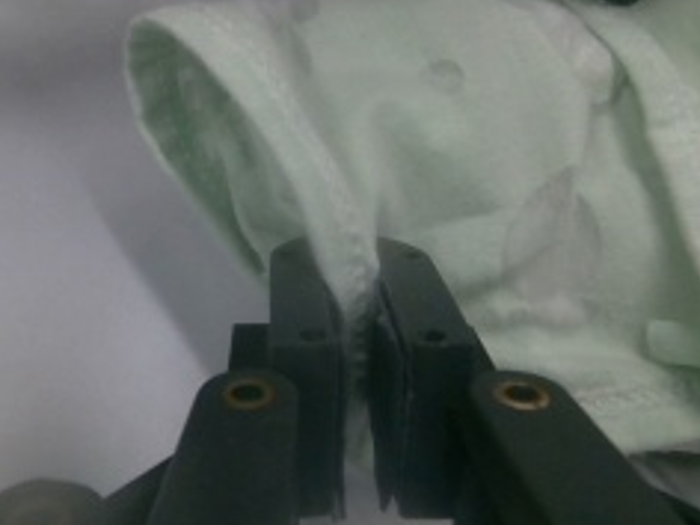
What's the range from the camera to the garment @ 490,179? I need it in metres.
The depth is 0.101 m.
